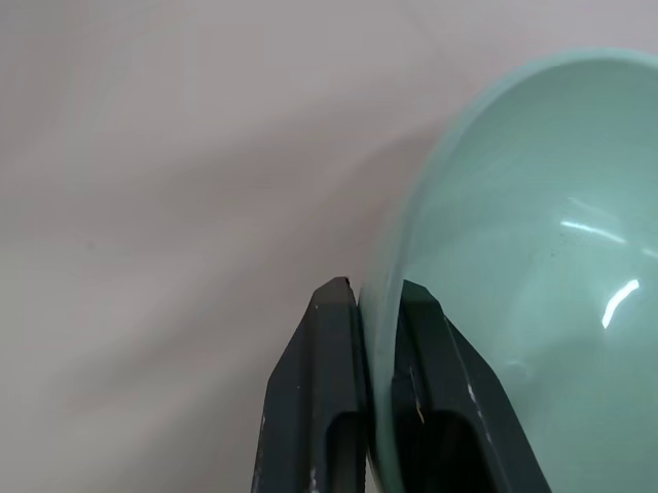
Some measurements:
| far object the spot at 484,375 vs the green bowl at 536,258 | the green bowl at 536,258 |
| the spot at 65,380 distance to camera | 0.109 m |
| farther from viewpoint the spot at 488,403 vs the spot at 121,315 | the spot at 121,315 |
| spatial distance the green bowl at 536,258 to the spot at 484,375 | 0.078 m |
